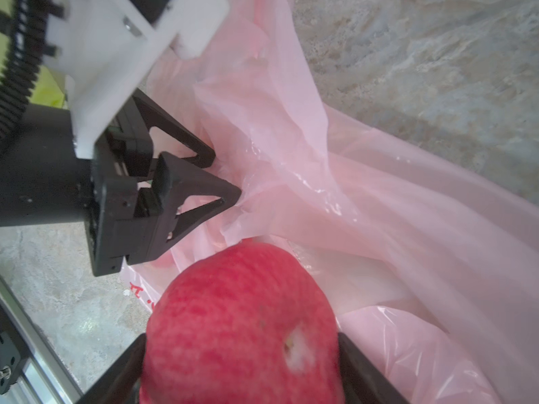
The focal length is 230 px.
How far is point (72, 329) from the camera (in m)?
0.28
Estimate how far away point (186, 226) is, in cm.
15.7
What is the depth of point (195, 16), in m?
0.09
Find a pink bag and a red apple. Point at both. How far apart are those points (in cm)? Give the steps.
Pink bag: at (497, 294), depth ≈ 14.8 cm
Red apple: at (243, 328), depth ≈ 6.7 cm
Gap across the image ≈ 16.7 cm
Depth gap = 14.8 - 6.7 = 8.1 cm
Straight-line distance = sqrt(gap across the image^2 + depth gap^2) = sqrt(16.7^2 + 8.1^2) = 18.6 cm
